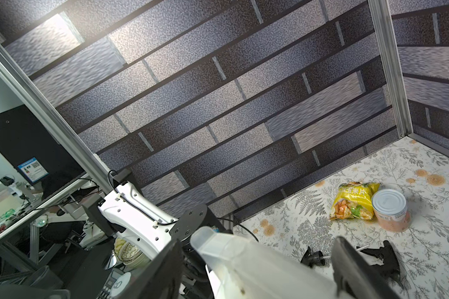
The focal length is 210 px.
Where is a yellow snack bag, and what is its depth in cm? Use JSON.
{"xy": [351, 205], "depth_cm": 57.8}
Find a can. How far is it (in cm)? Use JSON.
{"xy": [389, 204], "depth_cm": 51.0}
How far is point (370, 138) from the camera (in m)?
0.804
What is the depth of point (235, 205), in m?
0.826
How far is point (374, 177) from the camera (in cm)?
66.9
